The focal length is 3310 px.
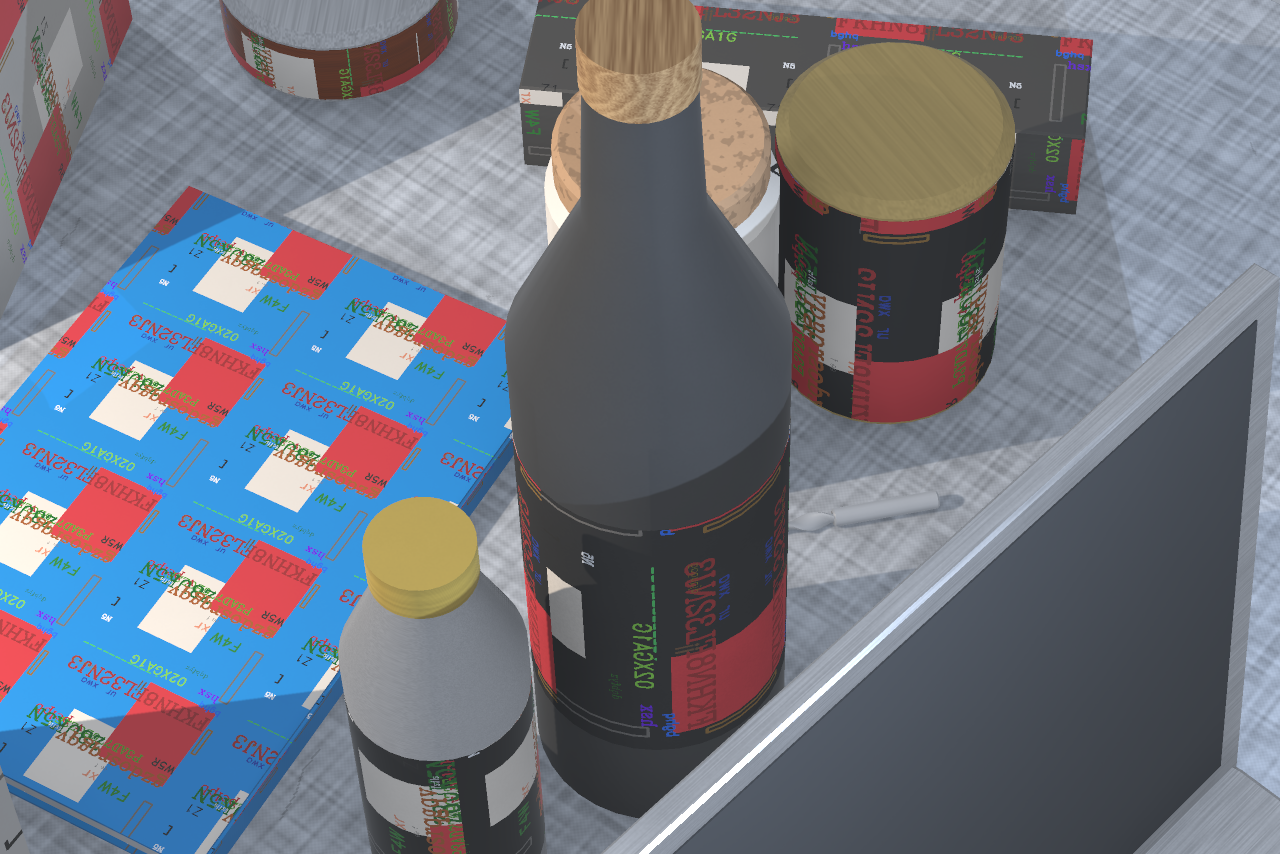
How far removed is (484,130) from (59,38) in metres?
0.151

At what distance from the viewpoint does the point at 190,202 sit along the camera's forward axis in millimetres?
1136

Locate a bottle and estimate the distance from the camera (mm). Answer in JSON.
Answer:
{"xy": [648, 434], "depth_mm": 846}

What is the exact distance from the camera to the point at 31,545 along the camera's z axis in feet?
3.445

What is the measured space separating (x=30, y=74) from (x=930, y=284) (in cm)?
31.5

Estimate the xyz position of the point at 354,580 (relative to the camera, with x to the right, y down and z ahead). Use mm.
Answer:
(-90, 48, 1039)

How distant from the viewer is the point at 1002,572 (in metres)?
0.796

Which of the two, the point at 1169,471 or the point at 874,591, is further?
the point at 874,591

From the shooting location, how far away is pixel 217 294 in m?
1.111

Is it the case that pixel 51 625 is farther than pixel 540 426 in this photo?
Yes

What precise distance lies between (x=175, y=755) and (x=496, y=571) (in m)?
0.121

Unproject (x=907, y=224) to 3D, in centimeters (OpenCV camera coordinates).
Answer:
(8.1, -6.1, 100.1)

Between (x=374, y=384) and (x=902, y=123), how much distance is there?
0.198 m

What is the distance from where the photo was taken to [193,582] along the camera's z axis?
1040mm

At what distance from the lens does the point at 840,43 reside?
3.723 ft

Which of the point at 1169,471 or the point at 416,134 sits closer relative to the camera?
the point at 1169,471

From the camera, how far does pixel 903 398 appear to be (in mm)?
1070

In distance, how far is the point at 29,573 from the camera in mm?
1043
